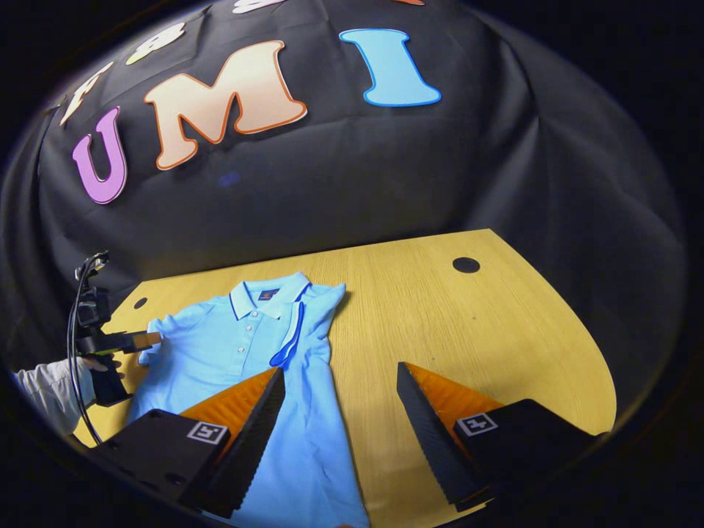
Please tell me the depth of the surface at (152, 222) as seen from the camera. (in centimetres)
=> I'd say 42.6 centimetres.
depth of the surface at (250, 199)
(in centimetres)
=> Roughly 45.2 centimetres from the viewpoint.
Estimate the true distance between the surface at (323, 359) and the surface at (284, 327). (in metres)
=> Just about 0.098 metres.
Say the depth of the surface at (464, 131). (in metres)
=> It's 0.401 metres away.
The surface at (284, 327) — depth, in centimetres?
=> The camera is 34.9 centimetres from the surface at (284, 327).
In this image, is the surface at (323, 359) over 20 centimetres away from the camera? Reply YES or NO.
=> YES
